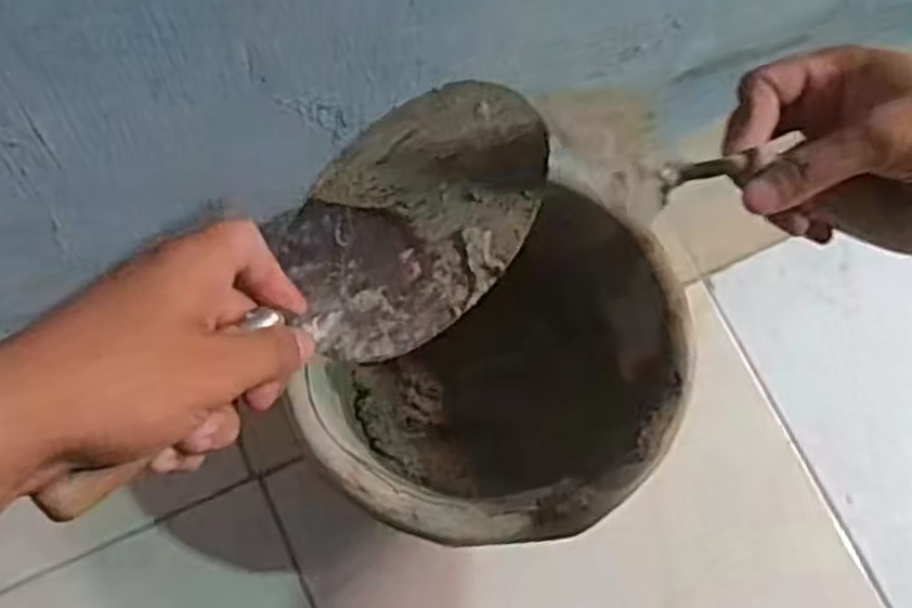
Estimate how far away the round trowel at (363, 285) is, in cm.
38.8
